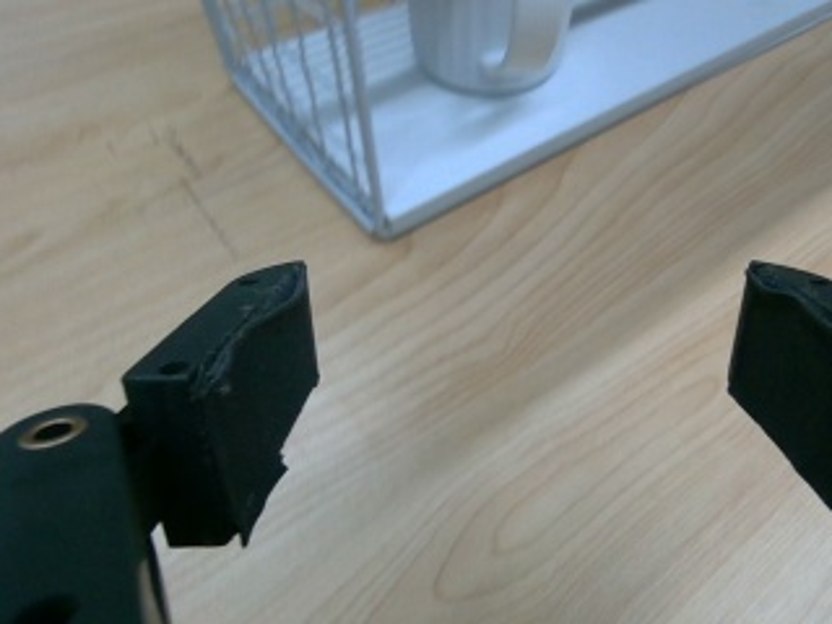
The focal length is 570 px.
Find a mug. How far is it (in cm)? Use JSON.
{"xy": [490, 42], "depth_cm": 26.7}
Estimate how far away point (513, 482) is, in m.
0.188
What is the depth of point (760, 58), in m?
0.344
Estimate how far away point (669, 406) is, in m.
0.206
